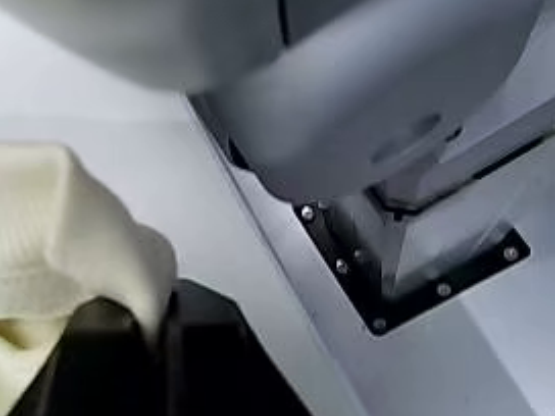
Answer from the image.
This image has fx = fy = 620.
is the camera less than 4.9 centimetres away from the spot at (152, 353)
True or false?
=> False.
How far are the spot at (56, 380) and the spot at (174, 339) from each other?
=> 1.4 centimetres.
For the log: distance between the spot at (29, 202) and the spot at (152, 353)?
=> 2.6 centimetres.
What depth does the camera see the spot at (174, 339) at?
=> 7.1 centimetres.
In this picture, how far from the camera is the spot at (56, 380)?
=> 6.5 centimetres.
